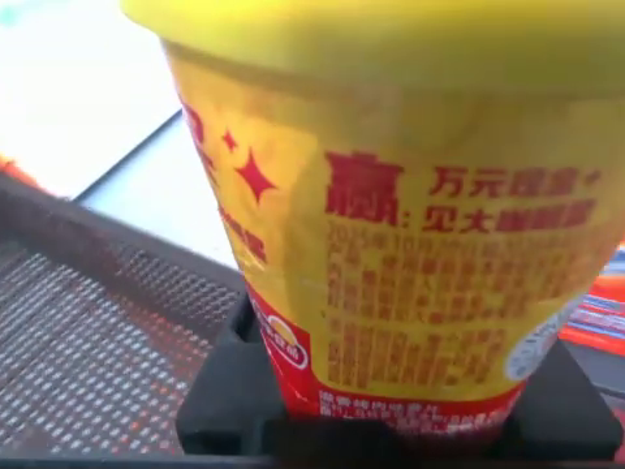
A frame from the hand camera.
The distance from the camera to the spot at column 34, row 368 is 41.3 cm.
The depth of the spot at column 70, row 271 is 48.9 cm.
Going straight from the spot at column 70, row 271 to the spot at column 34, row 368 covers 11.4 cm.
From the spot at column 68, row 304 to the spot at column 89, row 229 it is 9.6 cm.
Looking through the camera, the spot at column 38, row 219 is about 45.5 cm away.
Looking through the camera, the spot at column 41, row 314 is about 45.4 cm away.
